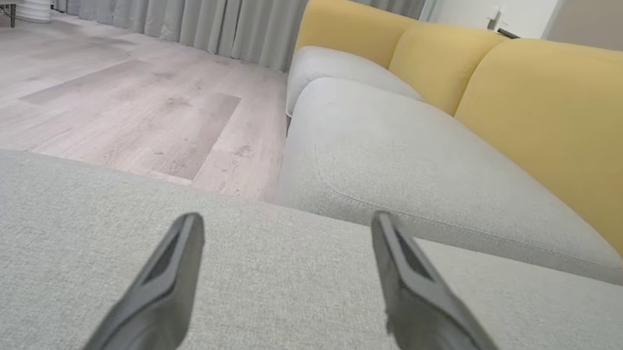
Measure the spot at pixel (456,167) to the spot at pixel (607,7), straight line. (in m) 1.156 m
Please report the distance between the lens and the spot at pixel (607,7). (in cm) 148.2 cm
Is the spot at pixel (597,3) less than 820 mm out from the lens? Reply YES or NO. NO
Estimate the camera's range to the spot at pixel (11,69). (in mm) 1736 mm
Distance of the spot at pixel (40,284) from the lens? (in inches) 9.3 in
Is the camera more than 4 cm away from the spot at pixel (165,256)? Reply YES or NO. YES
